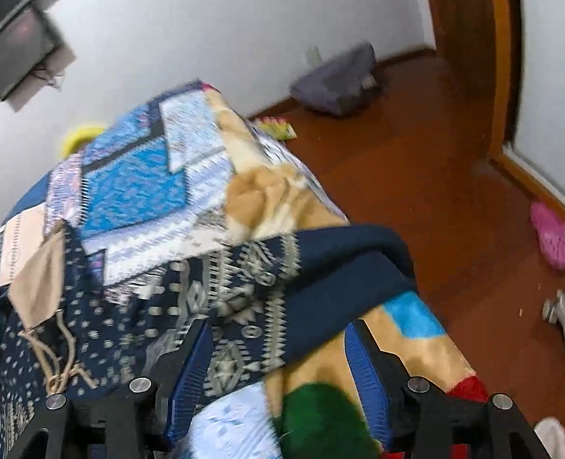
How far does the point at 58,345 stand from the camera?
0.883 feet

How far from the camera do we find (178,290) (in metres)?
0.231

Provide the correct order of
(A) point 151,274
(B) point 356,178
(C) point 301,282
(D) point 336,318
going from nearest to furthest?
(D) point 336,318, (C) point 301,282, (A) point 151,274, (B) point 356,178

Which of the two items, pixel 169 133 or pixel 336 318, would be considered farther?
pixel 169 133

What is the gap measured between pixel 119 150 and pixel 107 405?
0.657 meters

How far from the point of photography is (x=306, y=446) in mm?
135

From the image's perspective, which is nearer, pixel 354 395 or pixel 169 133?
pixel 354 395

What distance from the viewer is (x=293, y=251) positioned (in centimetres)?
24.0

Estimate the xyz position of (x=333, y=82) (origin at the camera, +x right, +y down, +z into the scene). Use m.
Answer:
(0.230, -0.663, 1.208)

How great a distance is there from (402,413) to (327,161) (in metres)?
1.172

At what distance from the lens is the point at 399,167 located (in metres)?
1.034

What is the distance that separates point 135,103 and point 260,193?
3.967 ft

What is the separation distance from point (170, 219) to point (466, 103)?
1.462m

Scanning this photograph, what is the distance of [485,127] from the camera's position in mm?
1035

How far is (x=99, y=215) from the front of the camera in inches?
19.25

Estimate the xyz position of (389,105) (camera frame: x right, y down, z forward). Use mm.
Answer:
(525, -616, 1309)

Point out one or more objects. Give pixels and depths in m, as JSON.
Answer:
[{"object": "colourful fleece blanket", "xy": [324, 432], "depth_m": 0.140}]

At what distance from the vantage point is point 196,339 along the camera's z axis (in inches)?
3.62
